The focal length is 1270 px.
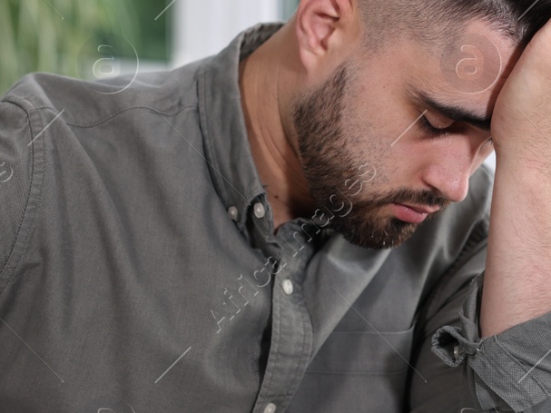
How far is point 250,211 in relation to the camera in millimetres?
1226

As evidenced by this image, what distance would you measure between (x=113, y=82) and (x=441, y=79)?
0.35m

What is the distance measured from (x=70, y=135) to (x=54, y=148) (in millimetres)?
22

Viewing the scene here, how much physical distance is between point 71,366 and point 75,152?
0.67ft

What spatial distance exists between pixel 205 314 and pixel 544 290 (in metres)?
0.31

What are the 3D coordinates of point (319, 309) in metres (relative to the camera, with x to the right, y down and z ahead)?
(0.04, 0.10, 1.25)

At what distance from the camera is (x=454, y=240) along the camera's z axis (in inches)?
54.7

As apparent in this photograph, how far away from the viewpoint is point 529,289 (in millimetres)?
1128

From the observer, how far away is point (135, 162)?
4.08 feet

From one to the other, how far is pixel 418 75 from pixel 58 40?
161 centimetres

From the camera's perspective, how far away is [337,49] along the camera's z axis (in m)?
1.27

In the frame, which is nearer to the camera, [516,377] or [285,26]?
[516,377]

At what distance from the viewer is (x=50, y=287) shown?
46.7 inches

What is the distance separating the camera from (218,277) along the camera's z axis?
120 centimetres

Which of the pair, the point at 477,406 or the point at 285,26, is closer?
the point at 477,406

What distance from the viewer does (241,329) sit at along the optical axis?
1214 millimetres

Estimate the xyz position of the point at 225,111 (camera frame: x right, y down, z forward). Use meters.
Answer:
(-0.05, -0.09, 1.27)

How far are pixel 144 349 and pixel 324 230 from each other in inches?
9.0

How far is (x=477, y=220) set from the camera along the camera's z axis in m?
1.39

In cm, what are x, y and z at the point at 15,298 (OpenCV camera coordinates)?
(-24, 9, 119)
